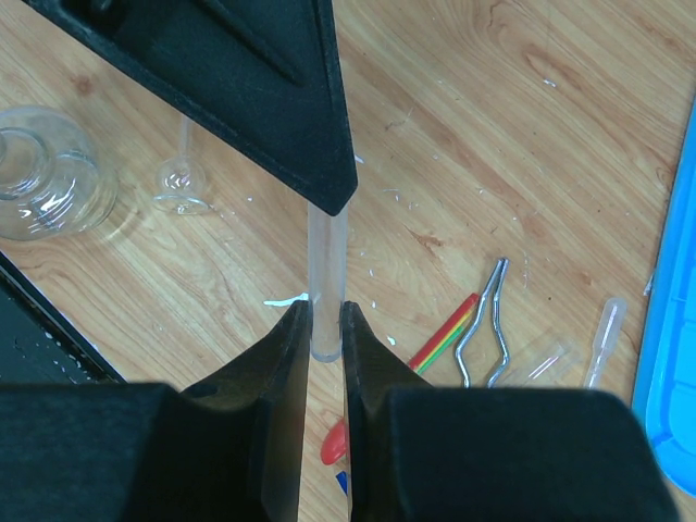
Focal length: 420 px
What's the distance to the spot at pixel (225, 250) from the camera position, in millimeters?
281 mm or so.
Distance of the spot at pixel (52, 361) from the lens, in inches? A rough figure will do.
Estimated at 11 in.
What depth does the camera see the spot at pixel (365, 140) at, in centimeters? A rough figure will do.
About 29 cm from the camera.
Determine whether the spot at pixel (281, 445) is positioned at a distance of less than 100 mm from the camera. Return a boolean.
true
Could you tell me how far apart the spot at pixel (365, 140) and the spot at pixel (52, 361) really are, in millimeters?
Roughly 252 mm in a straight line.
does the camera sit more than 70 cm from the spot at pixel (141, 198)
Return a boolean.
false
